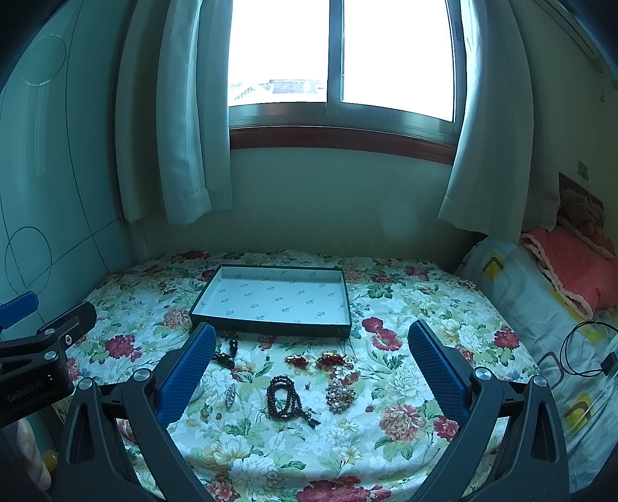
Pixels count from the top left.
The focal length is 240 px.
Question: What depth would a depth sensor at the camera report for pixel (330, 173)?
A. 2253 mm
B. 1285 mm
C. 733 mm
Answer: C.

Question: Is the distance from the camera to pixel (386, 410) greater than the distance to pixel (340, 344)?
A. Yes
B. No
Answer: B.

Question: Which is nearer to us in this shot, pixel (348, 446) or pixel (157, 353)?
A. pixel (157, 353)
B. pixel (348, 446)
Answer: B.

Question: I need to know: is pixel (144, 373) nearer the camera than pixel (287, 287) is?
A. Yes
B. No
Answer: A.

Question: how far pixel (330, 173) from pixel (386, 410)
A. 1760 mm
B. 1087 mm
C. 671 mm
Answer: C.

